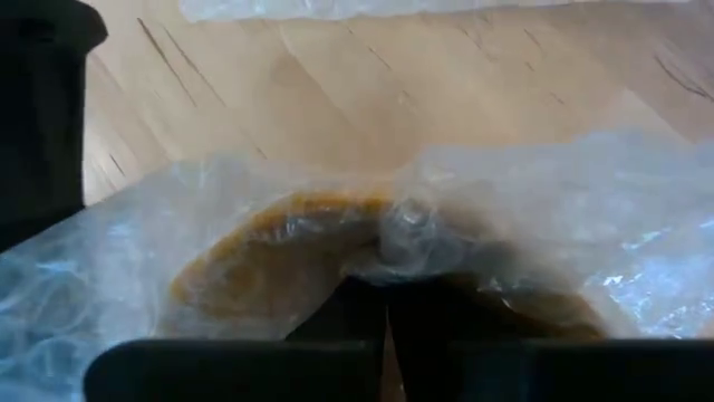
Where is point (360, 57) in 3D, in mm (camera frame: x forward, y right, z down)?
(158, 2, -63)

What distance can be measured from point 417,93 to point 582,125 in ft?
0.207

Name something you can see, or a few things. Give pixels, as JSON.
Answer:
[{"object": "yellow mug", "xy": [291, 251]}]

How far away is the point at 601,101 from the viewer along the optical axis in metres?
0.129

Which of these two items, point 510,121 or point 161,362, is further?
point 510,121

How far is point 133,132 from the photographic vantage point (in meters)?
0.197

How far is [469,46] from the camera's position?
14.3cm

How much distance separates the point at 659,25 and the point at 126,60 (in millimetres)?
243

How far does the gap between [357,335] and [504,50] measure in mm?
128

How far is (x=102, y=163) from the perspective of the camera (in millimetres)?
202

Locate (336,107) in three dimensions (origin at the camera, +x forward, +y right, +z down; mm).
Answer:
(162, -9, -42)

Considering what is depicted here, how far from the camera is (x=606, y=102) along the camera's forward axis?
0.129 m

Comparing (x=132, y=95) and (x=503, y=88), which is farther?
(x=132, y=95)

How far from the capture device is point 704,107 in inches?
4.74

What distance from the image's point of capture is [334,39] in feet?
0.530

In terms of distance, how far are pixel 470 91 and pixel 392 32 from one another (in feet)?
0.137

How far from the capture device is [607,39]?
5.05 inches
